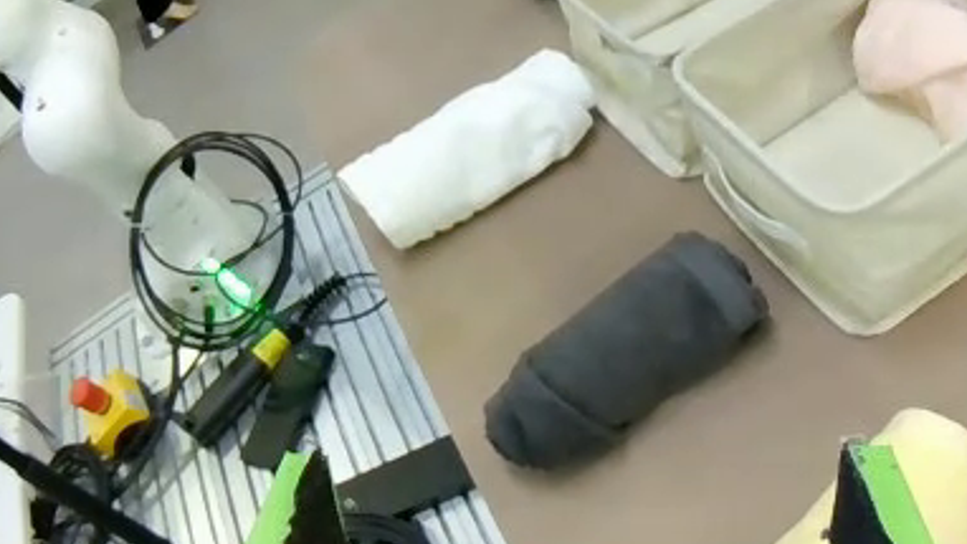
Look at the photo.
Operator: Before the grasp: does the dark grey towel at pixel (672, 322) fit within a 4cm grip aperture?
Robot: Nope.
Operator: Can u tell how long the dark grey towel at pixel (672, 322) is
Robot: Approximately 0.211m.
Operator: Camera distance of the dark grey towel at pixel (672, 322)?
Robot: Approximately 0.618m.
